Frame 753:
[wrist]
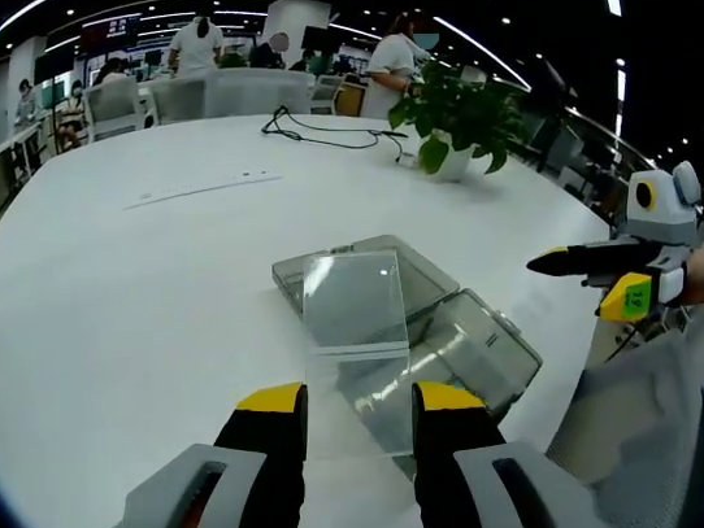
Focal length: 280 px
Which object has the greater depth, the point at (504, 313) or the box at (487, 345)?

The more distant is the point at (504, 313).

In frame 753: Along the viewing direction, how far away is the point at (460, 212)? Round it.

The point at (460, 212) sits about 0.53 m away.

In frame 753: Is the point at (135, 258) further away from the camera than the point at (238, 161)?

nope

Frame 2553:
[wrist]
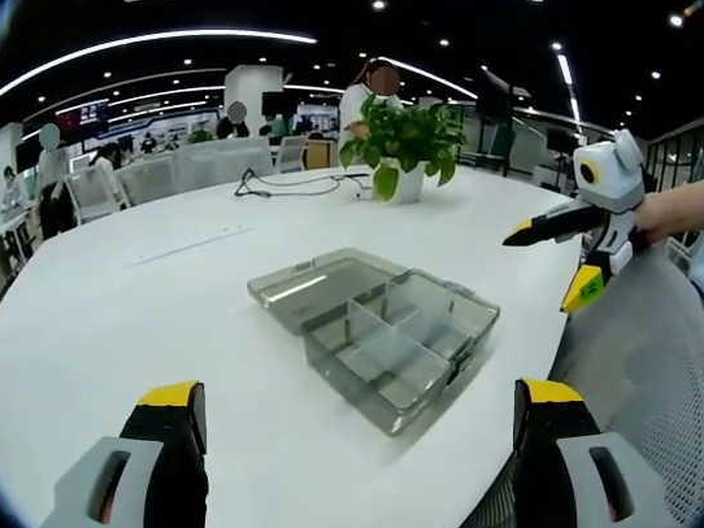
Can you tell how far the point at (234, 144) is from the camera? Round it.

Around 1.08 m.

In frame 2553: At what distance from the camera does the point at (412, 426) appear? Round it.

The camera is 0.18 m from the point at (412, 426).

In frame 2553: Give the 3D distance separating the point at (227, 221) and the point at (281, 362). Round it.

~0.47 m

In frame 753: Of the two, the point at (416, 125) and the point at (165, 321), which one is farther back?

That would be the point at (416, 125).

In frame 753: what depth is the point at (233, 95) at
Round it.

Around 0.85 m.

